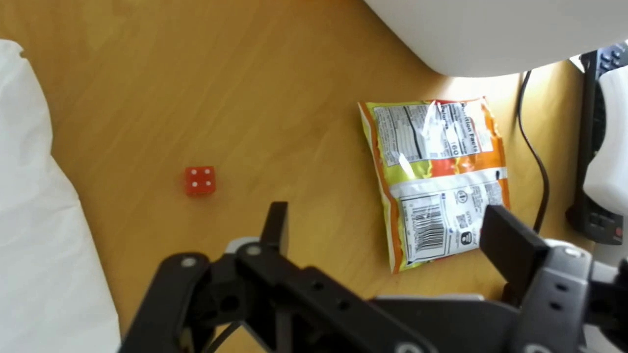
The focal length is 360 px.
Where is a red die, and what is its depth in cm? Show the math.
Position in the image: (199, 180)
Opposite edges: (184, 182), (215, 181)
Span in the image = sqrt((215 - 184)^2 + (182 - 181)^2) = 31 px
Real span ≈ 1.7 cm
Depth = focal length * real span / span in the image = 360 * 1.7 / 31 = 19.7 cm
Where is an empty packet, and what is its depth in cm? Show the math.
Position in the image: (427, 181)
Opposite edges: (425, 101), (456, 254)
Span in the image = sqrt((456 - 425)^2 + (254 - 101)^2) = 156 px
Real span ≈ 11.6 cm
Depth = focal length * real span / span in the image = 360 * 11.6 / 156 = 26.8 cm
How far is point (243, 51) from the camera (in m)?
0.239
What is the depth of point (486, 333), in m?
0.083
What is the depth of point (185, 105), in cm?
22.0
